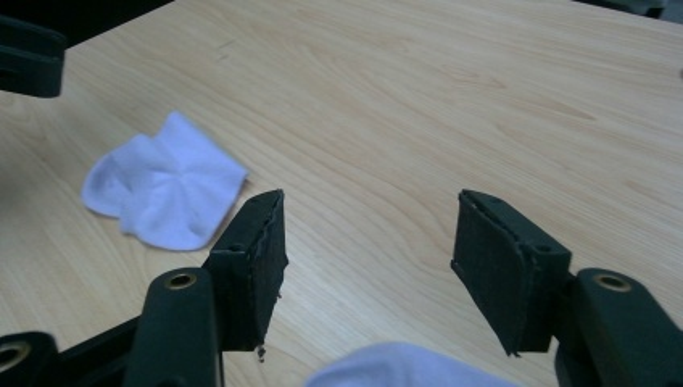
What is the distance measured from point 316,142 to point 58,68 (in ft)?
0.54

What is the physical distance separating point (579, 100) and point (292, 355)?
0.29 m

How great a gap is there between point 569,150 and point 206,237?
255 millimetres

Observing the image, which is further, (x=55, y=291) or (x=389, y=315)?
(x=55, y=291)

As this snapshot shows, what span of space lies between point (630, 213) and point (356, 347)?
186 millimetres

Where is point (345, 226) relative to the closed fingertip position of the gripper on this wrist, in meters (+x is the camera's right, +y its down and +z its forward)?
(-0.006, 0.015, 0.109)

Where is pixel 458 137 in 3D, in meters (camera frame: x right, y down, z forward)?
(0.089, -0.042, 0.264)

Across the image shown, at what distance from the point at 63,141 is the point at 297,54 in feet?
0.72

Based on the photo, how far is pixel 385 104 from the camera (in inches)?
11.56

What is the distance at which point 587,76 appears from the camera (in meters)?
0.30

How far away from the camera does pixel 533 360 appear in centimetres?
16.7

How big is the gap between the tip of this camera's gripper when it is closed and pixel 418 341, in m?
0.10

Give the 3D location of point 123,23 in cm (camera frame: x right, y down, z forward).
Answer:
(-27.7, -21.6, 44.2)

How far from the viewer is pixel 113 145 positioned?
0.28 m

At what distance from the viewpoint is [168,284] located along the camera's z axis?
65 millimetres

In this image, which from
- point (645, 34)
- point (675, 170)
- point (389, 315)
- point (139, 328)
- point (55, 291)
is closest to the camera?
point (139, 328)

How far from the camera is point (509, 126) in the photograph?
0.878 feet

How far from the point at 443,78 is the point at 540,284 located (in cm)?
27.5

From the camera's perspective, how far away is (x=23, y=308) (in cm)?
20.1

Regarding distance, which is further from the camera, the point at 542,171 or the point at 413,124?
the point at 413,124

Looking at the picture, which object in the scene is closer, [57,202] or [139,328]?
[139,328]

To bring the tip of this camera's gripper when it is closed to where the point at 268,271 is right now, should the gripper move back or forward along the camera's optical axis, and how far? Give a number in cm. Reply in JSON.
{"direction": "back", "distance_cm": 3.1}

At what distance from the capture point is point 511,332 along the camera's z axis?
75 millimetres

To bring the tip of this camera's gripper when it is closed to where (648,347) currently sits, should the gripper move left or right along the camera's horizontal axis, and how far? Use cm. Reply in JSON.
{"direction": "right", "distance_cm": 3.6}

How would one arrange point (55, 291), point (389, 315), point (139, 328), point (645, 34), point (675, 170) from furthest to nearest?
point (645, 34), point (675, 170), point (55, 291), point (389, 315), point (139, 328)

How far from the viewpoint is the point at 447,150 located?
25.6 cm

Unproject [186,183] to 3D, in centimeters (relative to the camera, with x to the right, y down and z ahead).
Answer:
(-10.4, -0.7, 23.5)
